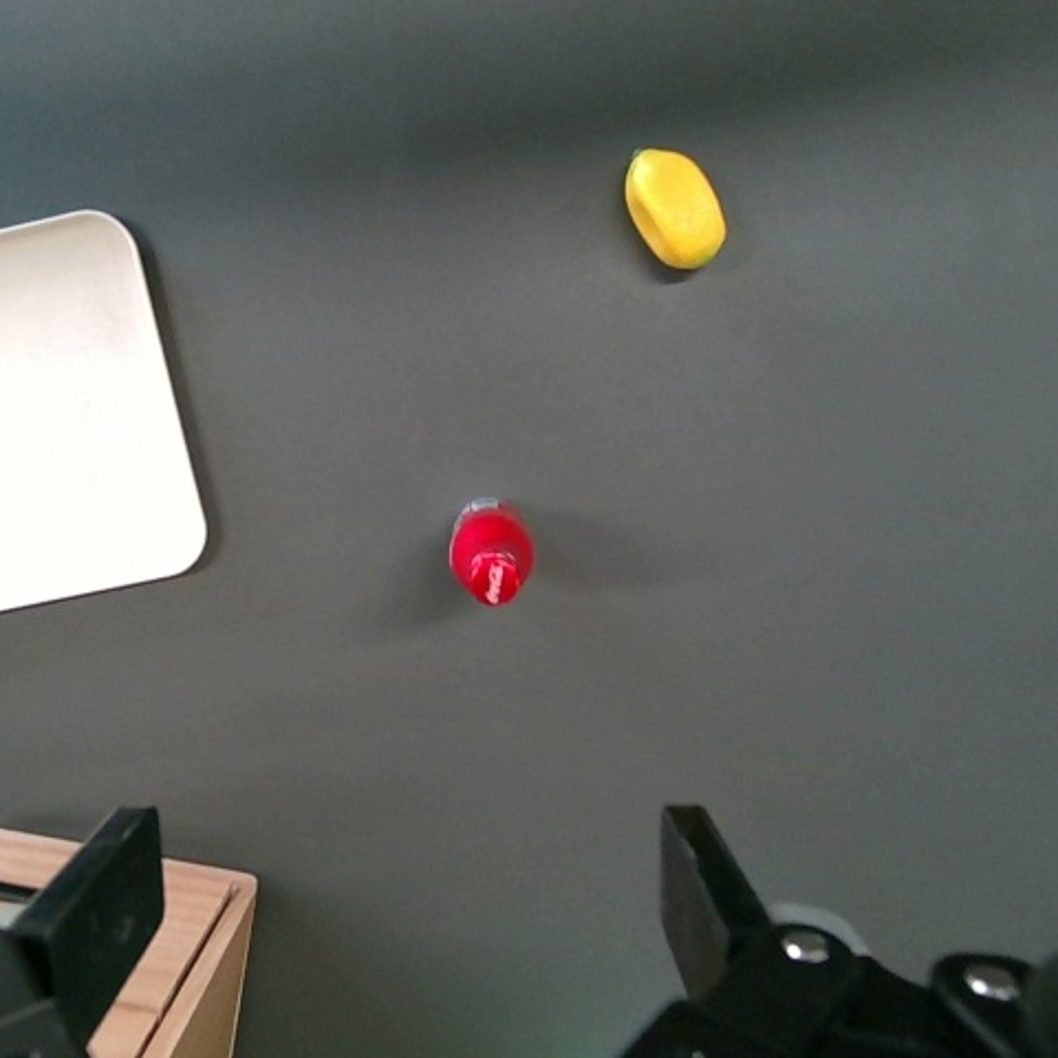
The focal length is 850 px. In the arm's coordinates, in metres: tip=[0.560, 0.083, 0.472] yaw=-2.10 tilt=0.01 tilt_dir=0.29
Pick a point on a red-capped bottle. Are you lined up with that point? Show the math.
Red-capped bottle: pixel (492, 545)
Spot straight below the gripper: (452, 525)
Offset right in the image ≈ 0.025 m
Offset up in the image ≈ 0.007 m, after correcting for the viewing angle (in raw pixels, the point is below the landing spot)
Image right, in the arm's axes = (cos(yaw), sin(yaw)) = (cos(-2.10), sin(-2.10)) = (-0.505, -0.863)
Image up, in the arm's axes = (-sin(yaw), cos(yaw)) = (0.863, -0.505)
Move = offset right · image right + offset up · image up = 0.025 · (-0.505, -0.863) + 0.007 · (0.863, -0.505) = (-0.007, -0.025) m
Goal = tip + move = (0.560, 0.083) + (-0.007, -0.025) = (0.553, 0.058) m
Length of the move = √((-0.007)² + (-0.025)²) = 0.026 m
Lined up (within 0.02 m)? 0.026 ≥ 0.02, so no
